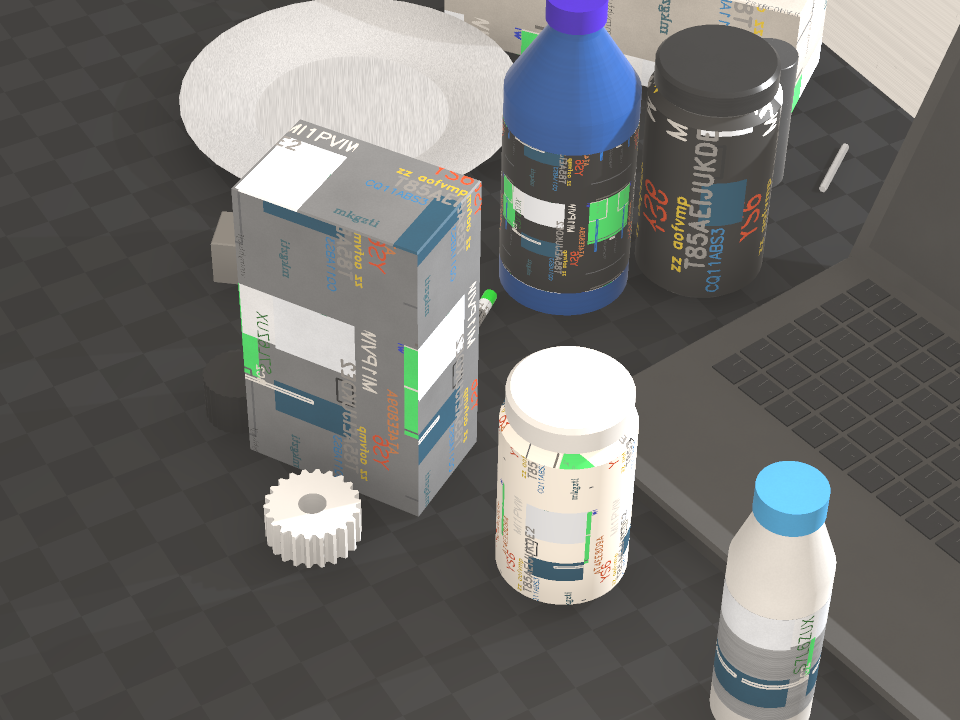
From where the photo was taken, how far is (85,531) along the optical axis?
108.7cm

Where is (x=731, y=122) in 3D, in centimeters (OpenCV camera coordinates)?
(12.4, -11.7, 113.6)

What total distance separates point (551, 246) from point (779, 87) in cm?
13.9

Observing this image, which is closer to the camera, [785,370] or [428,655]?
[428,655]

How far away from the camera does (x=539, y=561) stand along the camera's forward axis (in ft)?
3.390

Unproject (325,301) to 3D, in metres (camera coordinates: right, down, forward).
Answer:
(-0.069, -0.026, 1.034)

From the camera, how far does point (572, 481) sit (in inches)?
39.21

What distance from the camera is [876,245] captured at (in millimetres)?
1214

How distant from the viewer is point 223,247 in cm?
120.2

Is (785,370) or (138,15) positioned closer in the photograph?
(785,370)

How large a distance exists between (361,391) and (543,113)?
0.563ft

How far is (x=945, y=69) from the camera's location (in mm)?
1178

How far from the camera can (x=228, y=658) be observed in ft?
3.383

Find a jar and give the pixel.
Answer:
(708, 160)

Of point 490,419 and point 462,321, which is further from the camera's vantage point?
point 490,419

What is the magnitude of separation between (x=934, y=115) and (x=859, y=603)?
28.0cm

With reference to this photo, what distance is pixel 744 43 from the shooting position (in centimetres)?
115.7

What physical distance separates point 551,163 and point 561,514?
0.687 feet
